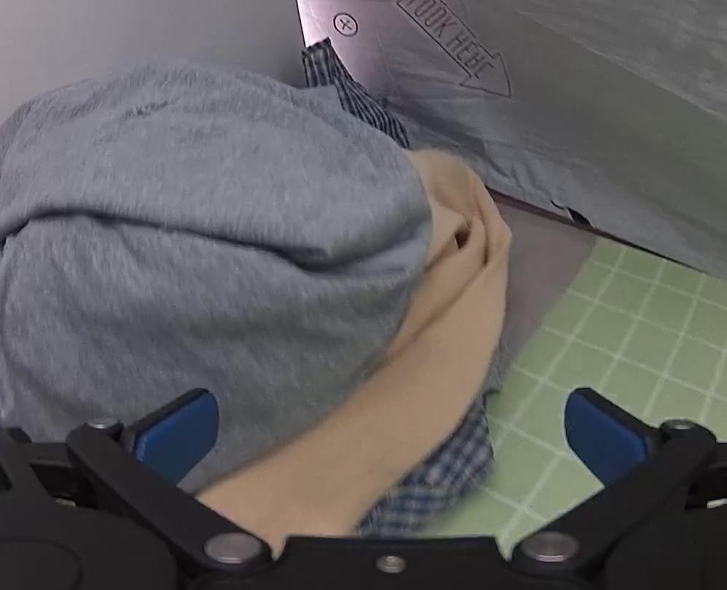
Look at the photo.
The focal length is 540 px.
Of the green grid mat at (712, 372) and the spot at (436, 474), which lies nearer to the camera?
spot at (436, 474)
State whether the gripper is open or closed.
It is open
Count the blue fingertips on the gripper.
Two blue fingertips
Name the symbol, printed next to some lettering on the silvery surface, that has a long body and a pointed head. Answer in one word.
arrow
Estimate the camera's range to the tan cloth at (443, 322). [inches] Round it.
12
